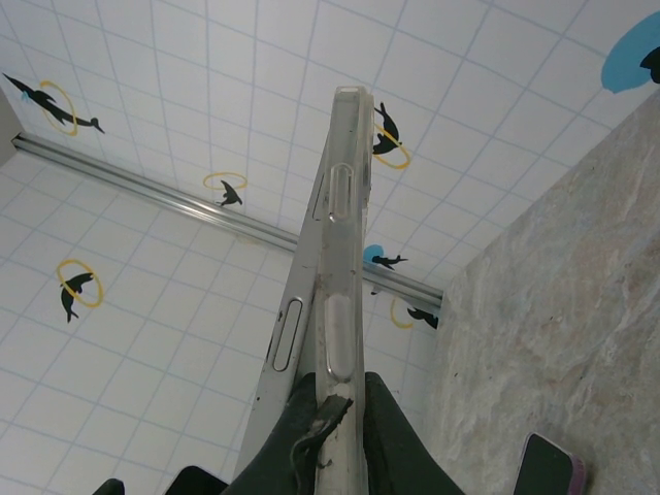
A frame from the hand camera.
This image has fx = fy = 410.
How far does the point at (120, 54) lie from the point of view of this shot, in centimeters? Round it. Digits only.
60
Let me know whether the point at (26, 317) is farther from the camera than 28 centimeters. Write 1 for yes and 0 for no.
1
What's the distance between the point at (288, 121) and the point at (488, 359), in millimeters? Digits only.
449
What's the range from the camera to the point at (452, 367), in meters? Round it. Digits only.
0.64
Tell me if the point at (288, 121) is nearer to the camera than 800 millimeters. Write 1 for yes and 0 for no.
1
